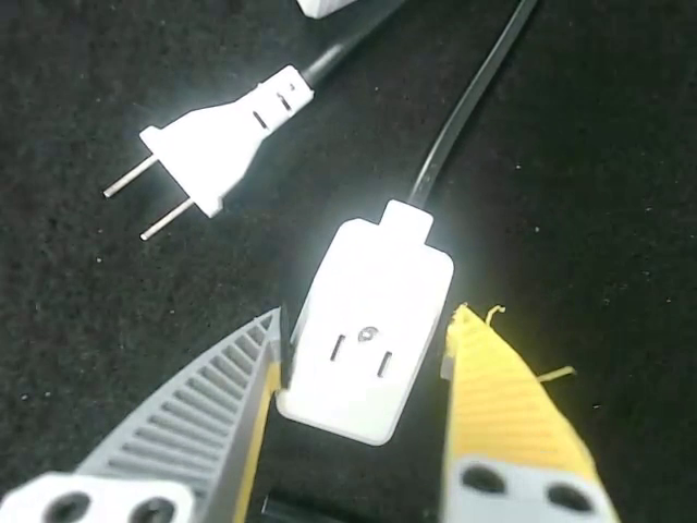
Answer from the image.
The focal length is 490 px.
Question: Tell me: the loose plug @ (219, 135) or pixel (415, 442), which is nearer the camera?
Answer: The loose plug @ (219, 135), I think.

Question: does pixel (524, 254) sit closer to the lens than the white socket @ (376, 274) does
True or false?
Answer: False

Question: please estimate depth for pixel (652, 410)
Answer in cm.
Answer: Roughly 15.0 cm from the viewpoint.

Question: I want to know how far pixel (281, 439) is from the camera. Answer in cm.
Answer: It's roughly 13.9 cm from the lens.

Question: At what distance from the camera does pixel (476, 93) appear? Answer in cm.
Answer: It's 13.5 cm away.

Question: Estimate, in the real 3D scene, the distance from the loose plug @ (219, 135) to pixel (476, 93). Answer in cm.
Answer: roughly 7.0 cm

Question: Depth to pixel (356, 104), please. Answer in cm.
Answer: About 13.2 cm.

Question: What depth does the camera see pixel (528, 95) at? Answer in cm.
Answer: About 13.7 cm from the camera.

